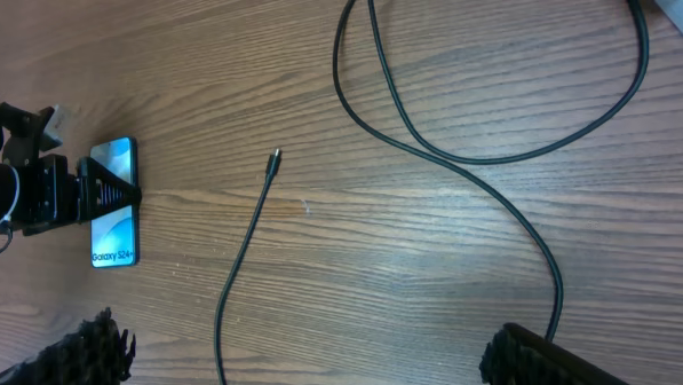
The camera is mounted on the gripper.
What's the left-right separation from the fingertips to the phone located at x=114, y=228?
It comes to 0.246 m to the left.
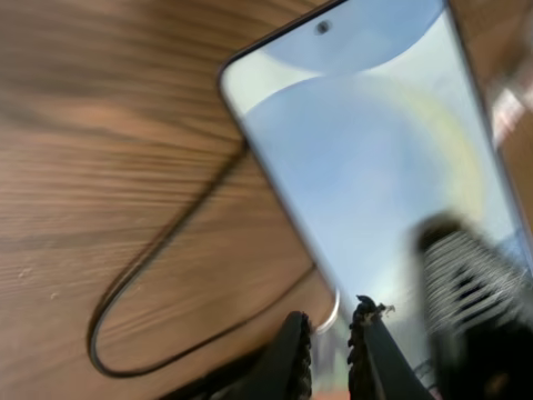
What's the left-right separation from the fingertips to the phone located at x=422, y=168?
It comes to 0.037 m to the right.
